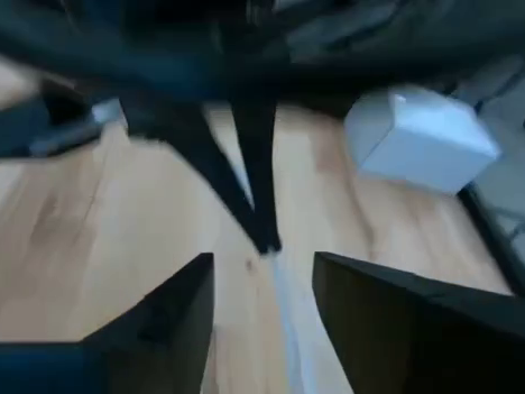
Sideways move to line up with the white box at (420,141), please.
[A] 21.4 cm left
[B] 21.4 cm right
B
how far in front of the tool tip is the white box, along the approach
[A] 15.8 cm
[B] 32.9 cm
B
